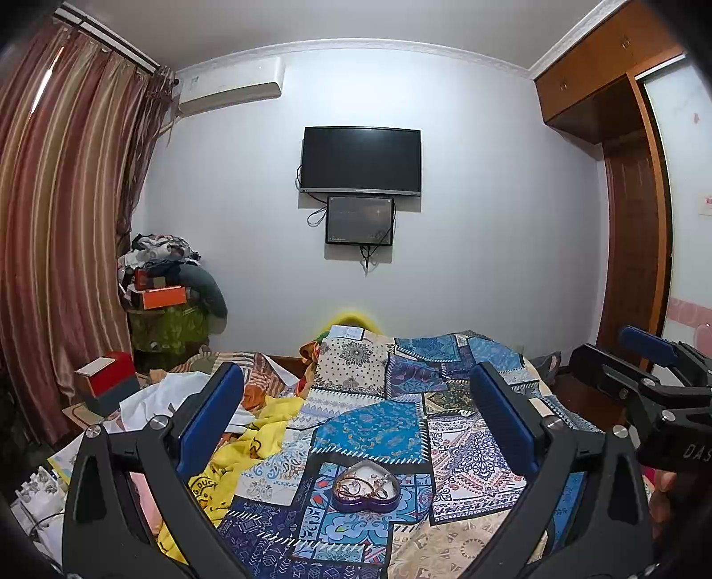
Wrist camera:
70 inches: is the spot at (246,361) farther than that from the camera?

No

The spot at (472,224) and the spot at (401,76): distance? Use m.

Approximately 1.161 meters

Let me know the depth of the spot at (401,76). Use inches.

Approximately 58.3 inches

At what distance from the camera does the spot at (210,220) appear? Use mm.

Approximately 1653 millimeters

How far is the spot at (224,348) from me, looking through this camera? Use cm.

Approximately 177.9 centimeters

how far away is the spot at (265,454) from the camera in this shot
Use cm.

Approximately 48.1 centimeters

